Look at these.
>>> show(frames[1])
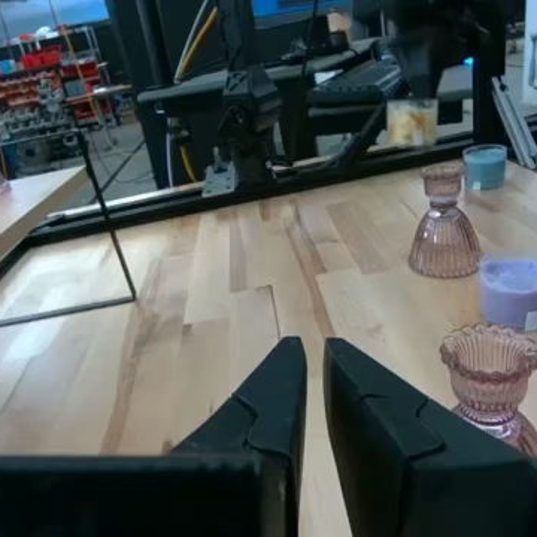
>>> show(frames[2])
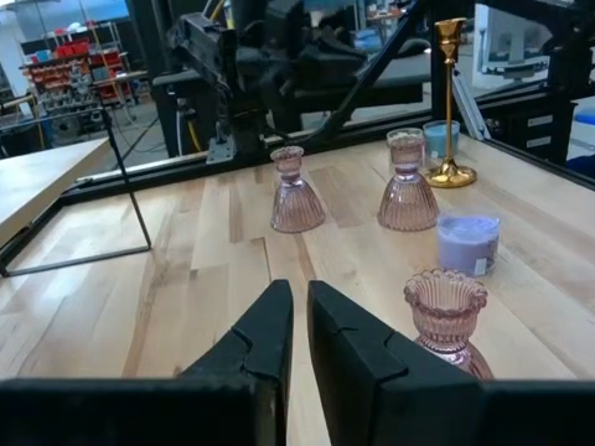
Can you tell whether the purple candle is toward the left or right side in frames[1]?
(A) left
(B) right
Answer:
(B)
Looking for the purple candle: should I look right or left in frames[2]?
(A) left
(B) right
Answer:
(B)
